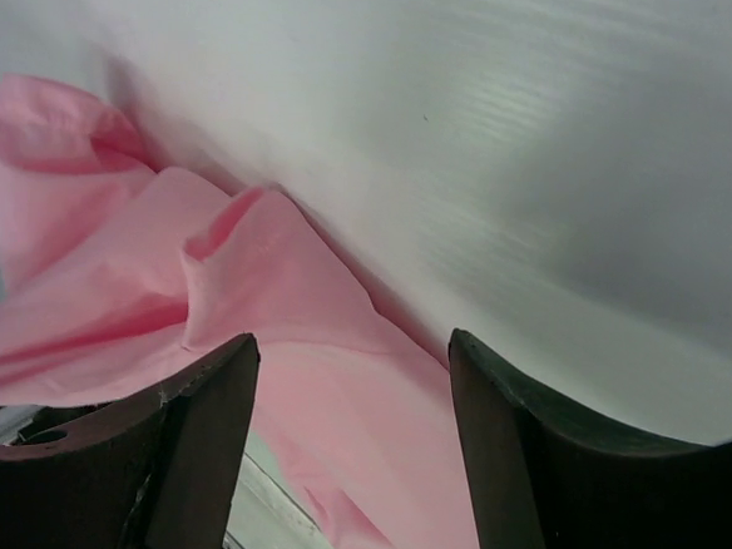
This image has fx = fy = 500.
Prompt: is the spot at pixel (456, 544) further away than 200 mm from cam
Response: Yes.

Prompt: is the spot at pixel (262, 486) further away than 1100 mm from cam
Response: No.

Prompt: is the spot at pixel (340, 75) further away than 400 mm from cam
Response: No.

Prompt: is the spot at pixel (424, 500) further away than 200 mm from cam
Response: Yes.

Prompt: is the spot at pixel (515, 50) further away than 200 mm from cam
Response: No.

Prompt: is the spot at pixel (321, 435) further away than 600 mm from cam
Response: No.

